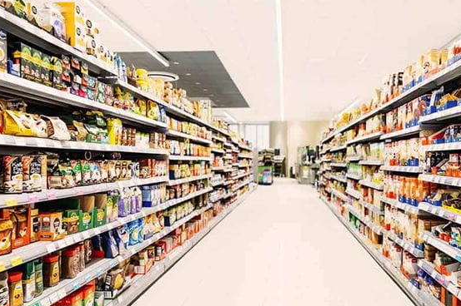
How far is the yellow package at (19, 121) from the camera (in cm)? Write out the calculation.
Endpoints: (3, 129), (33, 129)
True span: about 16.8 cm
Apparent span = 33 - 3 = 30 px
Focal length: about 350 px
Distance from the camera = focal length * true span / apparent span = 350 * 16.8 / 30 = 196.0 cm
